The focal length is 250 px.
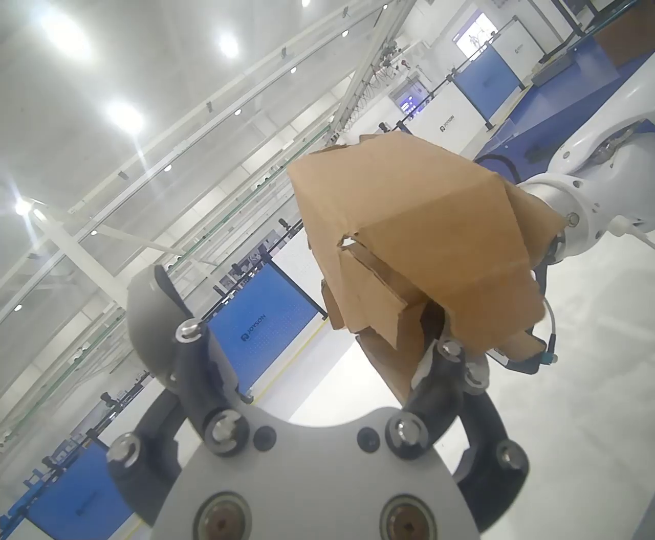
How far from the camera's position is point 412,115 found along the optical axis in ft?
11.728

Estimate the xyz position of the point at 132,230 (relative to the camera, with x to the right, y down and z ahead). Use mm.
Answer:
(-3373, -718, 4311)

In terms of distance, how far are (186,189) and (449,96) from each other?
4824 millimetres

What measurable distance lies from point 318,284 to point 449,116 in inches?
128.40

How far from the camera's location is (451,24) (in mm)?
4511

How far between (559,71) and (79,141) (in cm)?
433.4

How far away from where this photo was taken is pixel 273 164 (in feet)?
18.884

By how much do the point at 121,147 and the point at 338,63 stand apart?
4908 millimetres

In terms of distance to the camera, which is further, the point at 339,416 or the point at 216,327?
the point at 216,327

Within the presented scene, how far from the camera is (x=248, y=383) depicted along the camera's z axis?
11.214ft

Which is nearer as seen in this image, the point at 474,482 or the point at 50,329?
the point at 474,482

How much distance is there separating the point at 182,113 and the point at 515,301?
4757 millimetres

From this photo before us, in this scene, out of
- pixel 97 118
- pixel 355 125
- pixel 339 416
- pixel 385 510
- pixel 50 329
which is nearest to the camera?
pixel 385 510

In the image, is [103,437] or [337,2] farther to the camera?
[337,2]

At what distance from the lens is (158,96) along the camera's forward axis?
10.386ft

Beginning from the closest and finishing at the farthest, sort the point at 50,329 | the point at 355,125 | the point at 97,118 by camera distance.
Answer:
the point at 97,118
the point at 50,329
the point at 355,125

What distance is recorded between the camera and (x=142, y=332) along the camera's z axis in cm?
8.5

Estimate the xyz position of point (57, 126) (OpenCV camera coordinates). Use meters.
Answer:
(-2.929, -1.616, 2.465)

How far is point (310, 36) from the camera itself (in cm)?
431.3

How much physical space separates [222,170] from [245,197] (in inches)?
31.01

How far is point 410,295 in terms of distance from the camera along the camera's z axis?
88 mm

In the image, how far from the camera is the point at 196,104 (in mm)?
3675

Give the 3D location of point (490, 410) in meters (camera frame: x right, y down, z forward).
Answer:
(0.055, 0.045, 0.075)
